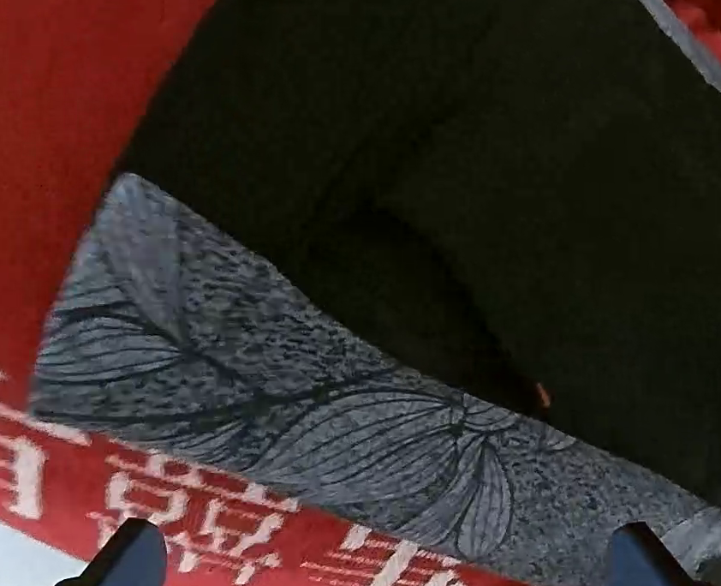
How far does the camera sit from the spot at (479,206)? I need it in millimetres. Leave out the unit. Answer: 178
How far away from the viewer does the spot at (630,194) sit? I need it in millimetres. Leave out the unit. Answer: 206
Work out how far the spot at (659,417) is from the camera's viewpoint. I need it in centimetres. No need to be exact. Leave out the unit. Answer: 19
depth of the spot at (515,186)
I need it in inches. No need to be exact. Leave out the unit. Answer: 7
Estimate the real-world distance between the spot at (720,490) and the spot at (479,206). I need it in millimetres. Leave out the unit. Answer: 171
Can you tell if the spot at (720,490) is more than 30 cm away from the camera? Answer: no
